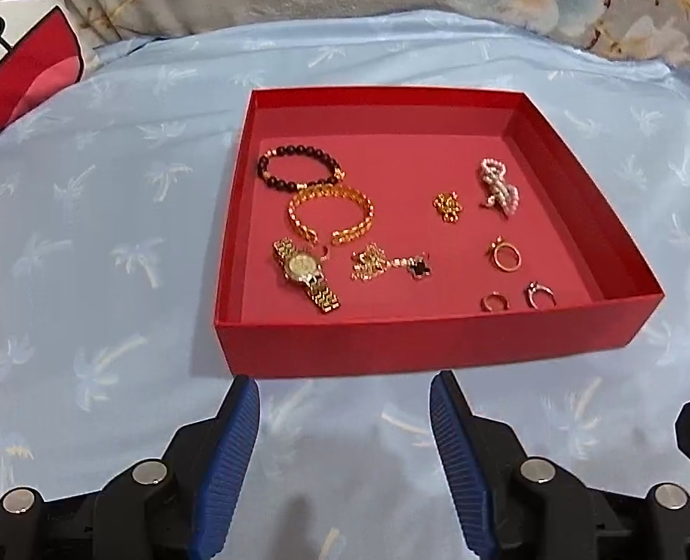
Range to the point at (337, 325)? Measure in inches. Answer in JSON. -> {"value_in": 8.0}
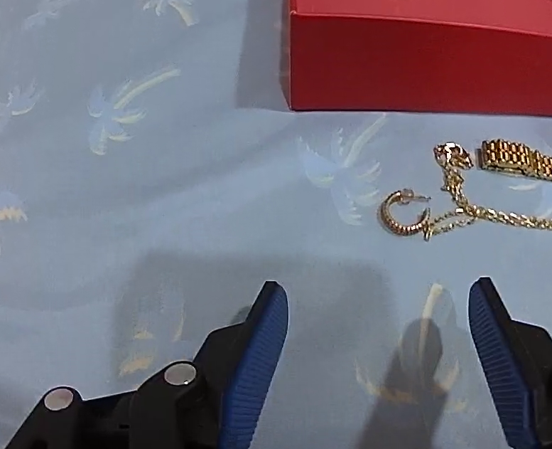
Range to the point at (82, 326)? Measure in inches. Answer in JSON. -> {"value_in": 5.5}
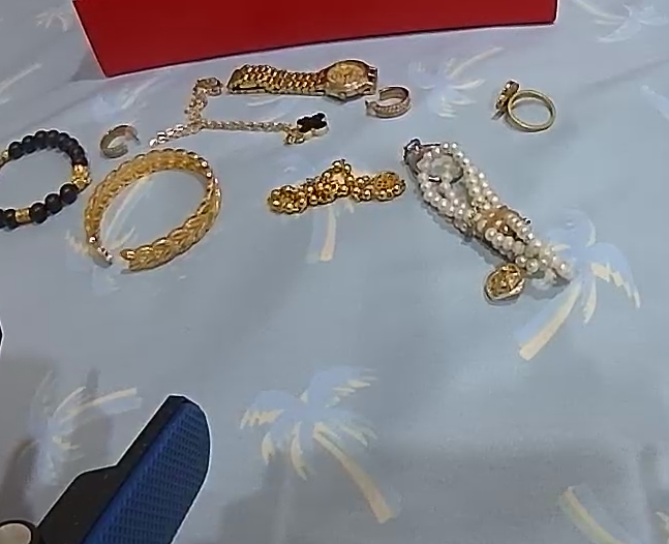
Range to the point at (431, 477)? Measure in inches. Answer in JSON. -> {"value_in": 6.6}
